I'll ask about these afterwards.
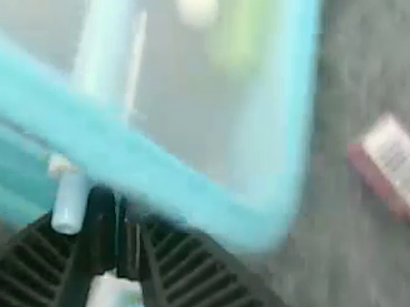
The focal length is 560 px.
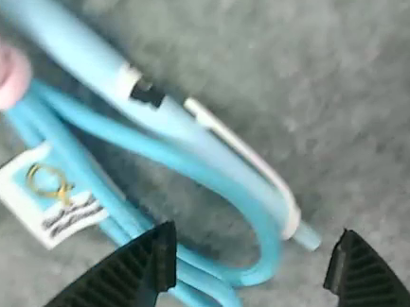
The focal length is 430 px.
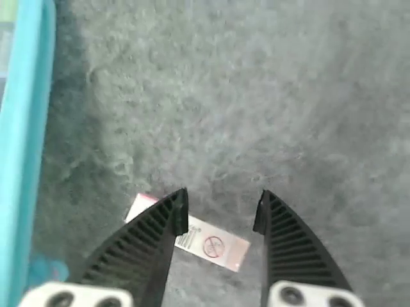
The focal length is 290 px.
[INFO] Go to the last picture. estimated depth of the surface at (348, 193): 0.16 m
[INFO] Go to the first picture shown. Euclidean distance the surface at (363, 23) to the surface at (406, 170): 0.06 m
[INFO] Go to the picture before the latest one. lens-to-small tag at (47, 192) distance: 0.12 m
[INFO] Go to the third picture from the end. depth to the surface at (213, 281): 0.11 m
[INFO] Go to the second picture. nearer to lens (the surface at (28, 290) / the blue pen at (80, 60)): the blue pen at (80, 60)
